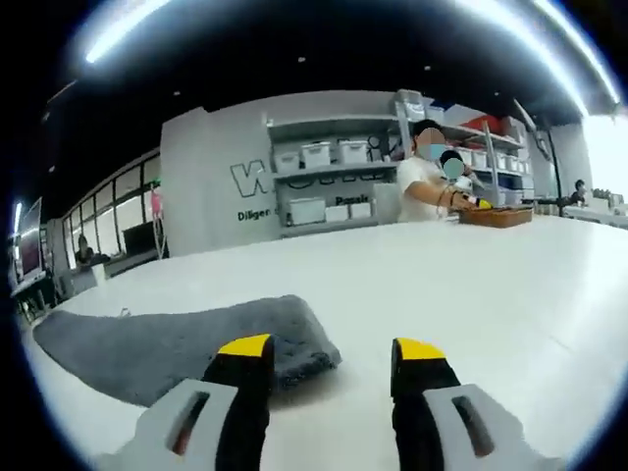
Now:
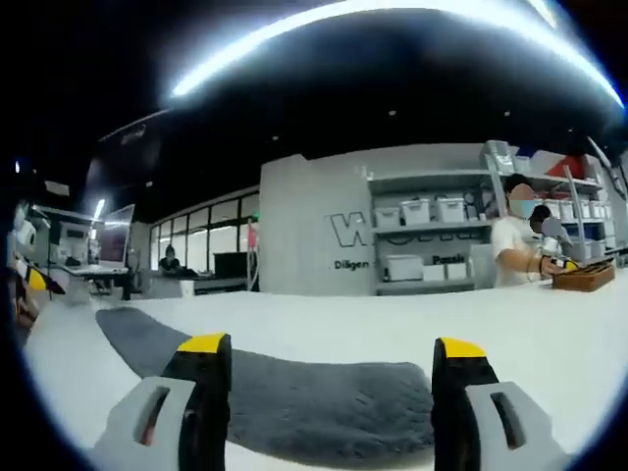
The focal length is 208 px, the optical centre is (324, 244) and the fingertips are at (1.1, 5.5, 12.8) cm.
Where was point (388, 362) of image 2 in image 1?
[271, 298]
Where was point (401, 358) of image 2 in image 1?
[288, 292]
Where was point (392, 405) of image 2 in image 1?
[271, 340]
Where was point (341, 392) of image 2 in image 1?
[224, 333]
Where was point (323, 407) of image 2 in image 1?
[205, 351]
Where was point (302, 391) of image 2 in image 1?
[188, 339]
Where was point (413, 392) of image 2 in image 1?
[290, 325]
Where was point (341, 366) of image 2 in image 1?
[226, 308]
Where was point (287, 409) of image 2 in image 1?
[174, 358]
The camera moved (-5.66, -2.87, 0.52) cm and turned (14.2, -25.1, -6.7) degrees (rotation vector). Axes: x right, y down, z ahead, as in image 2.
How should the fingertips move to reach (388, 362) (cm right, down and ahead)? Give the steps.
In image 1: (271, 298)
Lens distortion: too large to triangulate
Estimated depth: about 24.8 cm
Right of the camera: about 8.9 cm
Down from the camera: about 16.6 cm
Offset = (right, down, depth) - fingertips = (8.9, 16.6, 24.8) - (1.1, 5.5, 12.8) = (7.8, 11.1, 12.0) cm
Between the fingers? no
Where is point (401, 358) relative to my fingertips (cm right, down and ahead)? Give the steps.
In image 1: (288, 292)
Lens distortion: too large to triangulate
Estimated depth: about 27.9 cm
Right of the camera: about 12.2 cm
Down from the camera: about 18.2 cm
Offset = (right, down, depth) - fingertips = (12.2, 18.2, 27.9) - (1.1, 5.5, 12.8) = (11.1, 12.7, 15.1) cm
Between the fingers? no
